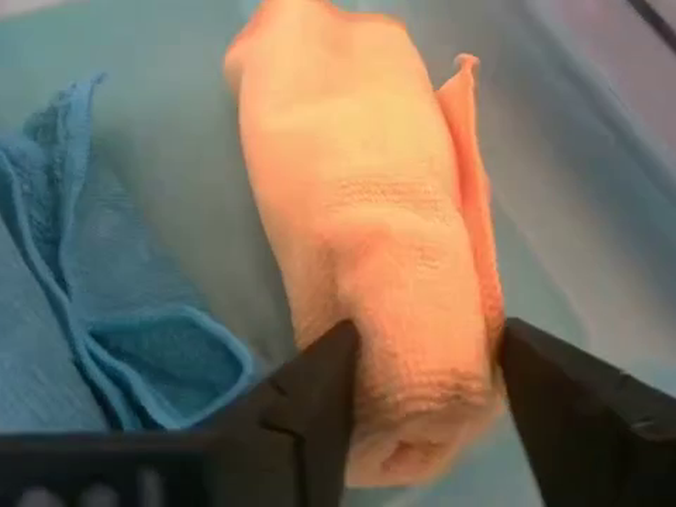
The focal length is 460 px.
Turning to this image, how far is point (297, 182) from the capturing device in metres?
0.119

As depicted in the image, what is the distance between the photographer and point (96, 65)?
0.631 feet

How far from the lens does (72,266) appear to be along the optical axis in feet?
0.465

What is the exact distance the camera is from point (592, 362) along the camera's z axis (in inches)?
2.91

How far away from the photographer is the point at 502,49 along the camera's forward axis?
0.674 feet

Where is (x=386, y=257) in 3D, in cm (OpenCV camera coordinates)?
(1.1, 0.1, 10.2)

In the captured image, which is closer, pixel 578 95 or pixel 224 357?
pixel 224 357

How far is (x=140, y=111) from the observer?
0.185 meters

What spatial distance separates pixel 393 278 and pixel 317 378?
33mm

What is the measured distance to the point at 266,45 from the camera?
0.143 meters

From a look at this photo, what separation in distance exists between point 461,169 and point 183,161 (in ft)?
0.350

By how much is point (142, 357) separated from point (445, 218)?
0.305ft

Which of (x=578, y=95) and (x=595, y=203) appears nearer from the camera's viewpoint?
(x=595, y=203)

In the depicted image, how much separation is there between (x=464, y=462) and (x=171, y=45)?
19.7 cm

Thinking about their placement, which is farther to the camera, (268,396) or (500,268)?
(500,268)

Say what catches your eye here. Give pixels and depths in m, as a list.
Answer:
- teal towel (66, 282): 0.138 m
- orange towel (371, 254): 0.103 m

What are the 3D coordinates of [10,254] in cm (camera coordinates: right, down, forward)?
(-8.8, 0.0, 13.1)

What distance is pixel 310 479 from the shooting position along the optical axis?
6.5 centimetres
